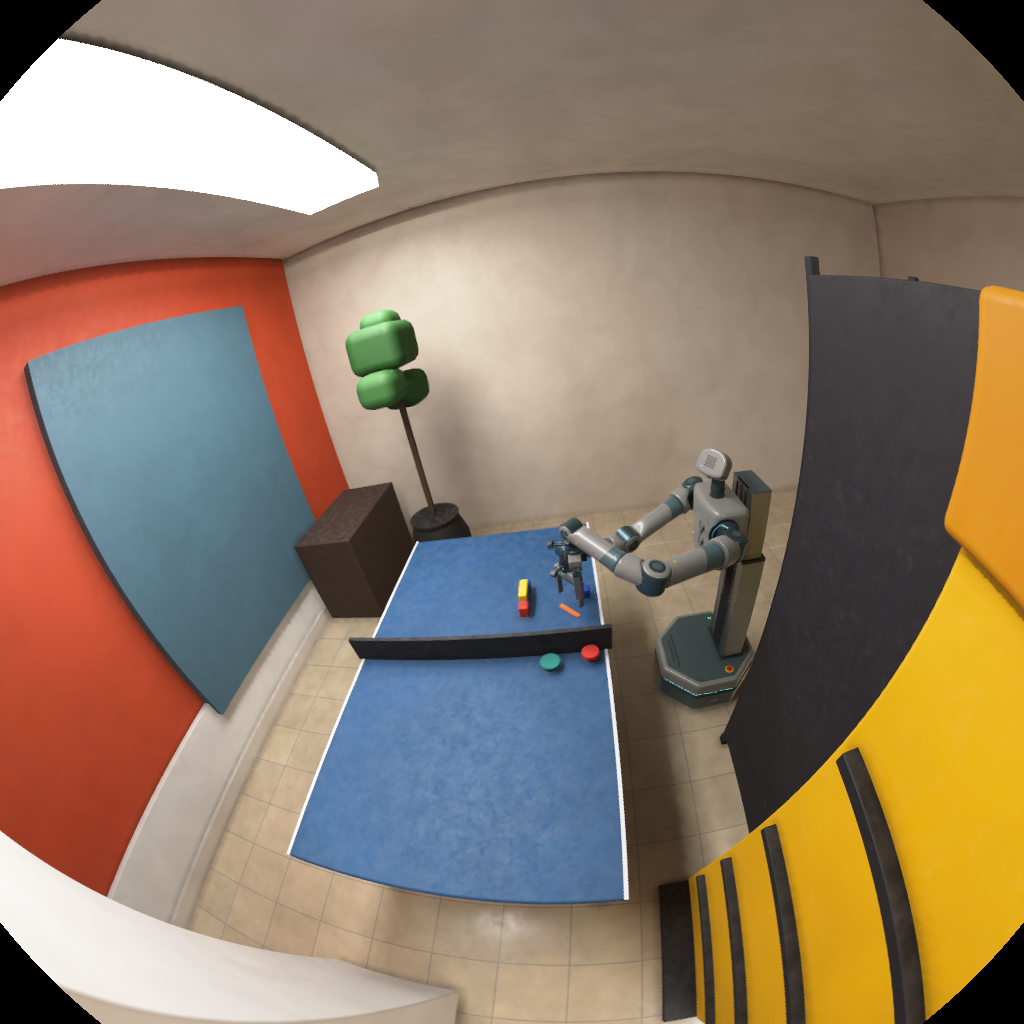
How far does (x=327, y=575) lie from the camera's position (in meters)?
2.921

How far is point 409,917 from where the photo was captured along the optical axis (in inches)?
42.84

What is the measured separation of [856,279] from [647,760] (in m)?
2.137

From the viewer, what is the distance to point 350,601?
3.041m

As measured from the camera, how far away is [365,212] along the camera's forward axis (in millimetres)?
2375

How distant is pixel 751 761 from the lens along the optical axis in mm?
1236

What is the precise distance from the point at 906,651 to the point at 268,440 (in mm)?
3521

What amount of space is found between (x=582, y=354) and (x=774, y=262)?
2085 millimetres

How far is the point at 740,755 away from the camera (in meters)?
1.364

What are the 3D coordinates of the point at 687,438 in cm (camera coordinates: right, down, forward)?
(166.4, -69.7, 345.7)

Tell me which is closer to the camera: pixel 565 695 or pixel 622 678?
pixel 565 695

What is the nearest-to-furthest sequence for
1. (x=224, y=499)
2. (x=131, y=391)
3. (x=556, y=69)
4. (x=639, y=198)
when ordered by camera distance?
(x=556, y=69) → (x=131, y=391) → (x=224, y=499) → (x=639, y=198)

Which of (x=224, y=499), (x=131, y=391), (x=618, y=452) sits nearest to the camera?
(x=131, y=391)

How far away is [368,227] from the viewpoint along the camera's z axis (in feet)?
8.803

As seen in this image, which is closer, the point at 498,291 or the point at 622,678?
the point at 622,678

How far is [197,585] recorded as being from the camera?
1.810 m

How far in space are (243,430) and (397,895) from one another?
299.9cm

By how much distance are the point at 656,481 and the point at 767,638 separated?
266.4 cm

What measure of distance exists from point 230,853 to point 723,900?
2.532m

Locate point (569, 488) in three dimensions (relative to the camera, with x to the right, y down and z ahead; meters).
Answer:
(0.560, -0.229, 3.821)

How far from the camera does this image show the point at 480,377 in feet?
10.978

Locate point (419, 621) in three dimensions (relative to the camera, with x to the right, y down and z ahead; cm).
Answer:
(-45.3, 53.6, 185.1)
